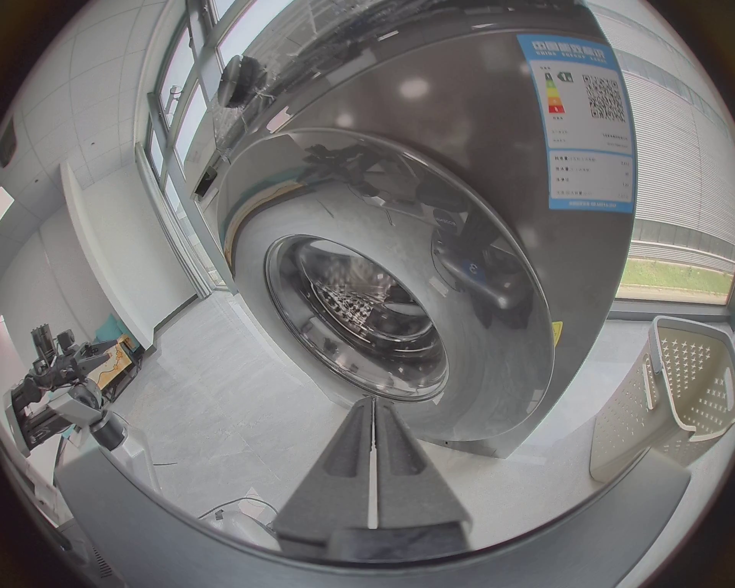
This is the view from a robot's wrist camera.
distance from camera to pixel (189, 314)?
About 93.7 inches.
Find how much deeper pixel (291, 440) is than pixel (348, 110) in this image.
Estimated 18.8 inches.
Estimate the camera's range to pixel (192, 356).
About 51.7 inches from the camera.
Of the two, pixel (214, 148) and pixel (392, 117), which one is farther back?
Pixel (214, 148) sits farther back.
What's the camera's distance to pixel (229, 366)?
41.8 inches or so.
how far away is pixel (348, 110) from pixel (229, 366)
roughly 55.5 inches
